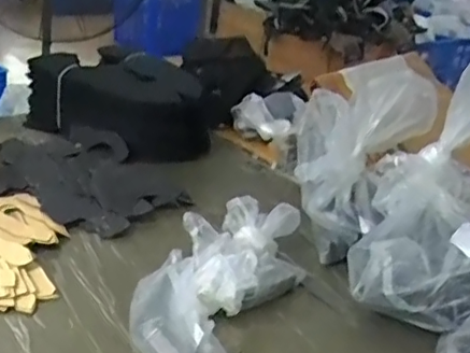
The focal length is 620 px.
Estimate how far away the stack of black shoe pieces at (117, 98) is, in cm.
112.5
